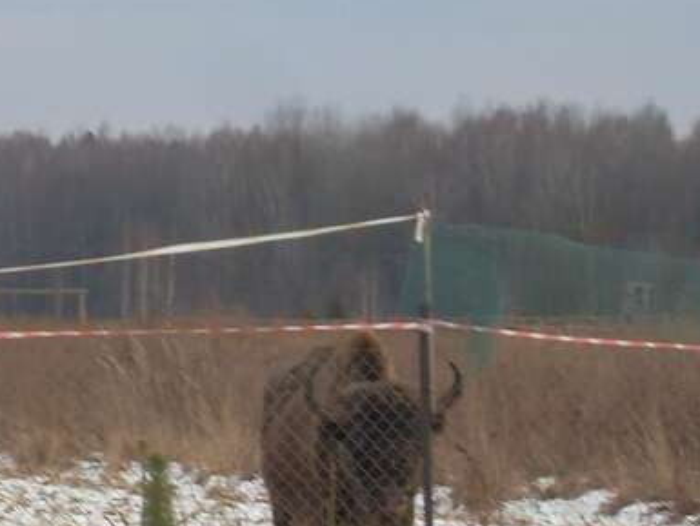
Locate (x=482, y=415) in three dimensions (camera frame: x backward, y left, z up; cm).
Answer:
(-2868, -111, -128)

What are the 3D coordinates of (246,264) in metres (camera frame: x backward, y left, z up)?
(-51.12, 1.54, -0.03)

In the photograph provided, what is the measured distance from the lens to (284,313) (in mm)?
43853

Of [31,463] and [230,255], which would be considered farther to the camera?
[230,255]

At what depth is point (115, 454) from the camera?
1284 inches

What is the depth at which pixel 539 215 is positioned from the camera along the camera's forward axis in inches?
2782

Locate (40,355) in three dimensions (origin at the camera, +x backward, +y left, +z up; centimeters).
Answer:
(-3751, 337, -101)

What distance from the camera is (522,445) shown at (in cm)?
2907

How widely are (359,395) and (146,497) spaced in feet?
15.3

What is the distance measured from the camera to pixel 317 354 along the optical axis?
2170 centimetres

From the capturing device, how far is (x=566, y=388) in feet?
96.6

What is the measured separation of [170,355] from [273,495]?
53.2 ft

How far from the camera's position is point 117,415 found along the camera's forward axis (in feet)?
112

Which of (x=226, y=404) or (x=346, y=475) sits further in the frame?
(x=226, y=404)

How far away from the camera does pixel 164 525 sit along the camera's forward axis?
15006 mm

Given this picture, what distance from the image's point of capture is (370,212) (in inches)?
2821

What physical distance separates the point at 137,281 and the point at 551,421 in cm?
2205

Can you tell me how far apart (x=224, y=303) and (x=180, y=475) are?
51.5 feet

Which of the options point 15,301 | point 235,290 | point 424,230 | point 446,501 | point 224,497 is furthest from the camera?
point 15,301

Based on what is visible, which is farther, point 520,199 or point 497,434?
point 520,199

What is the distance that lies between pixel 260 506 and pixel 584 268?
3.62m

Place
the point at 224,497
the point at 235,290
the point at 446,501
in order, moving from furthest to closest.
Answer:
1. the point at 235,290
2. the point at 446,501
3. the point at 224,497

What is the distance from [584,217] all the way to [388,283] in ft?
101
